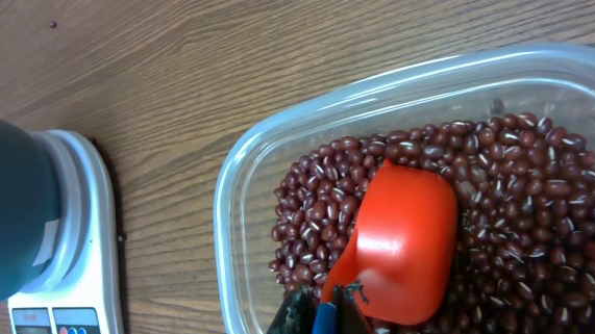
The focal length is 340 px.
Input: If this photo were cropped to just its right half, would most of the container at pixel 573,83 survive the crop?
Output: yes
Input: If the white scale at pixel 66,318 must leave the photo by the nearest side, which way does it travel, left or right?
Output: left
Input: Which thirds line would the white scale at pixel 66,318 have to cross the centre of the frame to reach: left or right?
Output: right
